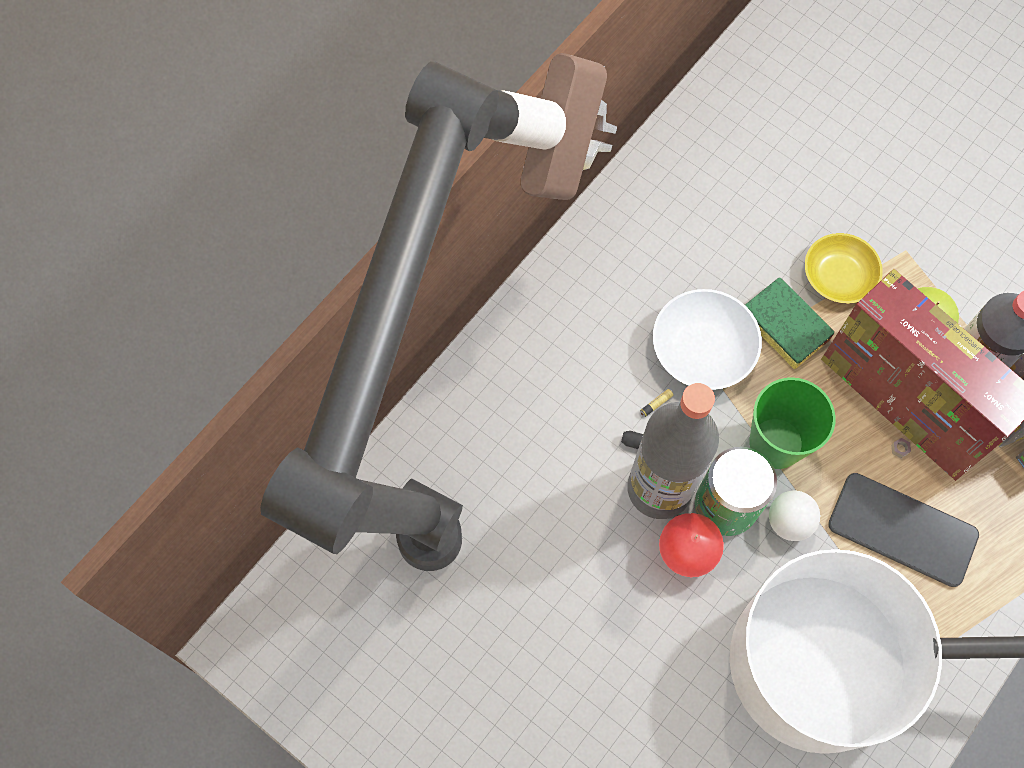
- Estimate how far from the lens the can at (x=736, y=489) is. Use feet. Number only.
= 4.5
- Quick one: depth of the phone at (x=904, y=529)? Use feet. Number only.
= 4.8
- Less than 2 ft between the lens and the nut at (x=904, y=444)? Answer yes or no.
= no
- Can you tell how far the bowl at (x=707, y=339) is from the camera? Use feet. Number only.
= 5.0
- How far is pixel (x=907, y=342) to the can at (x=736, y=489)? Use feet. Number only.
= 0.8
- Give the depth of pixel (x=881, y=640) relative to the camera. Use feet. Number only.
= 4.6
